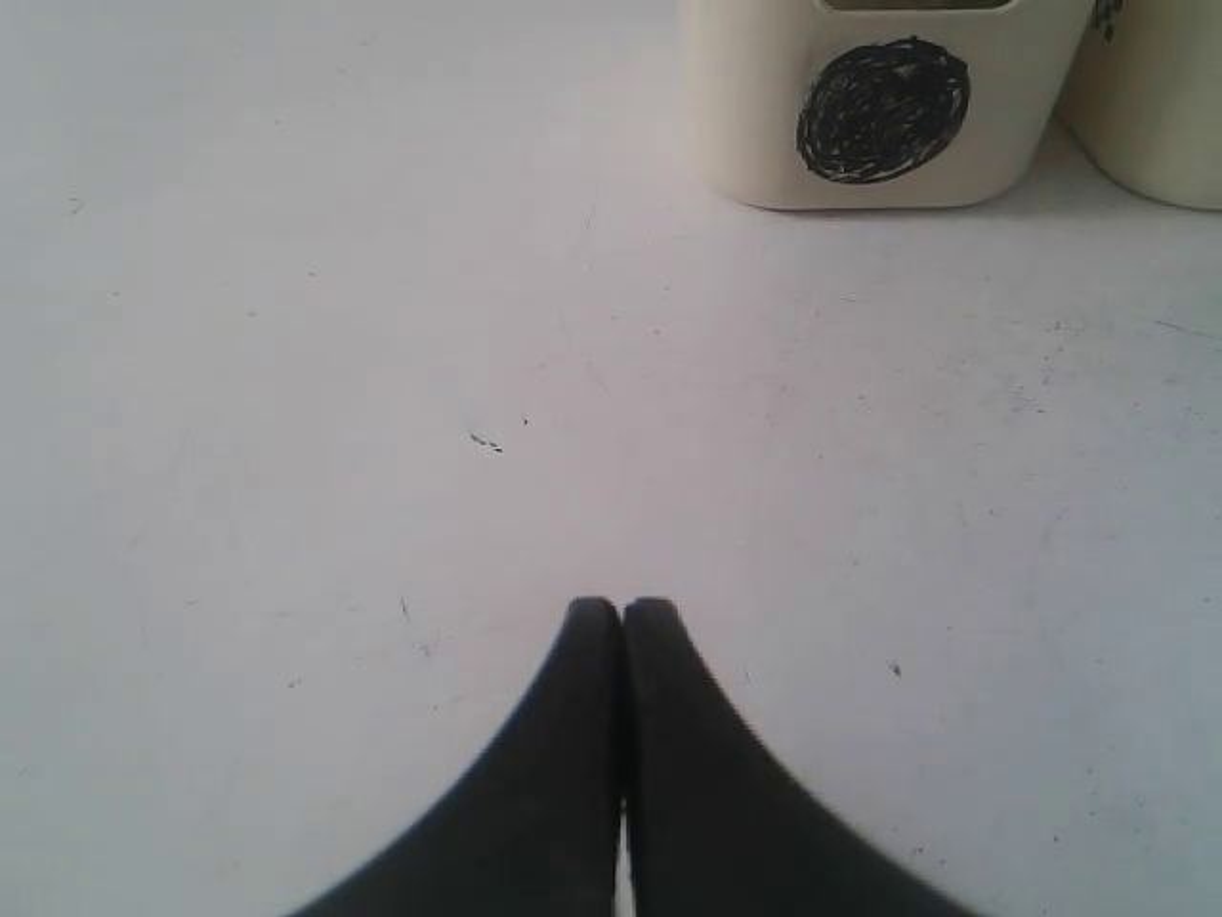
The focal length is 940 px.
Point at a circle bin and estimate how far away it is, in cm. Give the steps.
Pixel: (877, 107)
Endpoints: (688, 104), (1053, 104)
Size in pixels = 1053 - 688 = 365 px
Actual size ≈ 15.1 cm
Depth = focal length × actual size / size in pixels = 940 × 15.1 / 365 = 38.9 cm
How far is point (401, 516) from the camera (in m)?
0.298
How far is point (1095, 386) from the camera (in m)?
0.339
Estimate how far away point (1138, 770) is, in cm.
23.4
